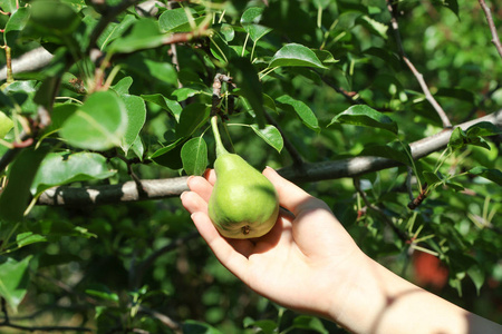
Query: How long would a straight line from the pear near (240, 196) to the spot at pixel (375, 25) be?
[A] 610 millimeters
[B] 154 millimeters
[C] 307 millimeters
Result: C
Query: What's the distance to the green leaf near (69, 169) from the camera position?
[A] 916 millimeters
[B] 546 millimeters
Result: B
Query: how far away is the green leaf near (69, 169) from the spot at pixel (112, 59)
[A] 63 millimeters
[B] 122 millimeters
[C] 33 millimeters
Result: B
Query: Looking at this photo, is the pear near (240, 196) or the spot at pixel (141, 28) farther from where the picture was taken?
[A] the pear near (240, 196)
[B] the spot at pixel (141, 28)
Result: A
Query: Which is the far one, the spot at pixel (375, 25) or the spot at pixel (210, 234)?
[A] the spot at pixel (375, 25)
[B] the spot at pixel (210, 234)
Result: A
Query: What's the distance from my viewpoint to the spot at pixel (112, 59)?
[A] 239 millimeters
[B] 459 millimeters
[C] 882 millimeters
Result: B
